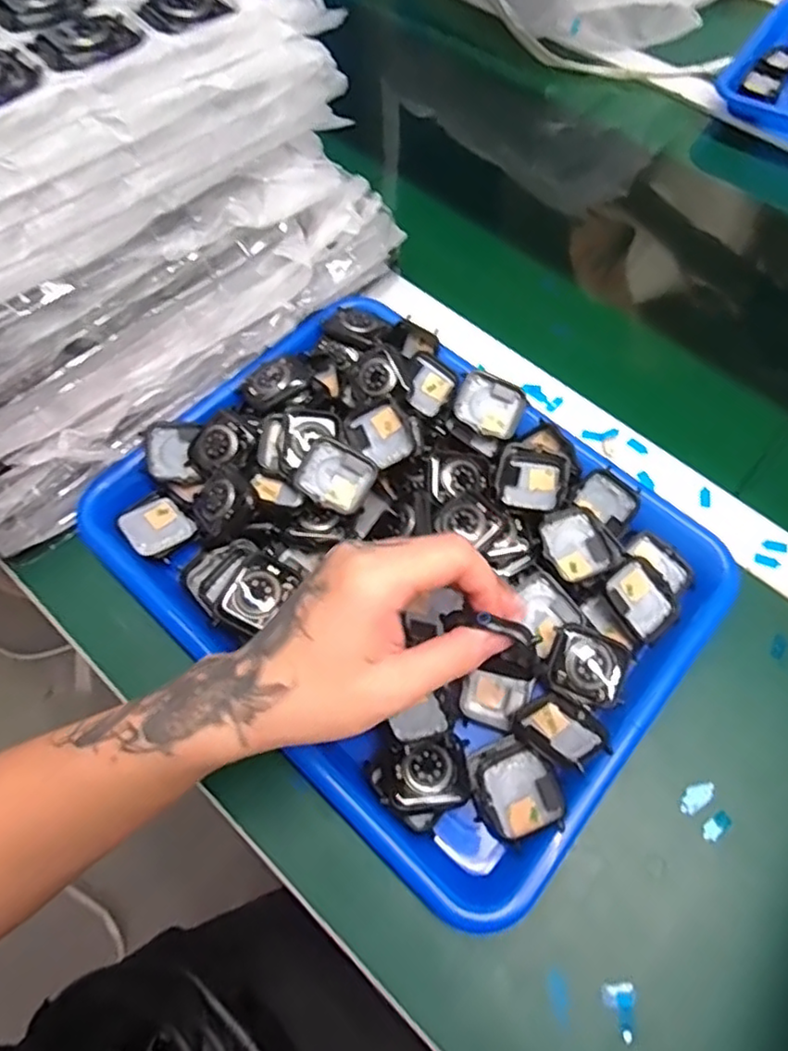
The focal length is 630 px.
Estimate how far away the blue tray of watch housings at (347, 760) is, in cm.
37.6
